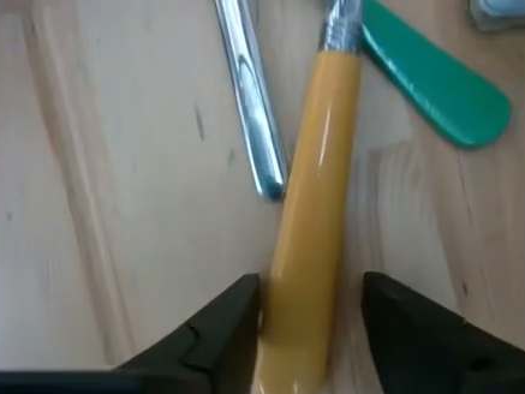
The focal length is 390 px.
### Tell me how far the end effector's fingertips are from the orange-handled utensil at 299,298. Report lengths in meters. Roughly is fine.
Distance is 0.02 meters.

